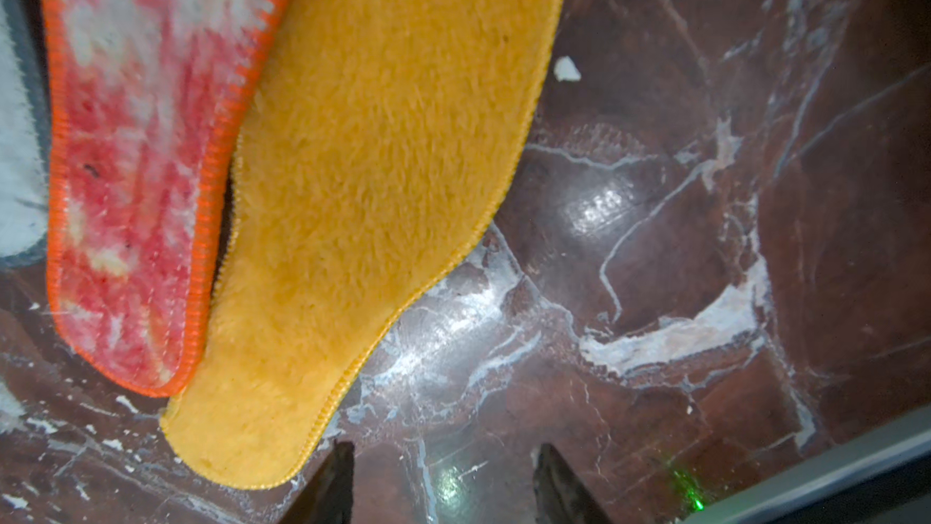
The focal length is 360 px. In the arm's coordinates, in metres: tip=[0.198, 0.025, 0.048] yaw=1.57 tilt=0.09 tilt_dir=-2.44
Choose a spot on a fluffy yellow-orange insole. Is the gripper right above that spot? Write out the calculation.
Fluffy yellow-orange insole: pixel (386, 124)
Where the gripper would land: (449, 351)
Offset right in the image ≈ -0.018 m
Offset up in the image ≈ 0.076 m
Image right, in the arm's axes = (cos(yaw), sin(yaw)) = (cos(1.57), sin(1.57)) = (0.001, 1.000)
Image up, in the arm's axes = (-sin(yaw), cos(yaw)) = (-1.000, 0.001)
Move = offset right × image right + offset up × image up = -0.018 × (0.001, 1.000) + 0.076 × (-1.000, 0.001) = (-0.076, -0.018) m
New position = tip + move = (0.198, 0.025) + (-0.076, -0.018) = (0.122, 0.007) m
Distance to move = √((-0.076)² + (-0.018)²) = 0.078 m
Lined up (within 0.02 m)? 0.078 ≥ 0.02, so no
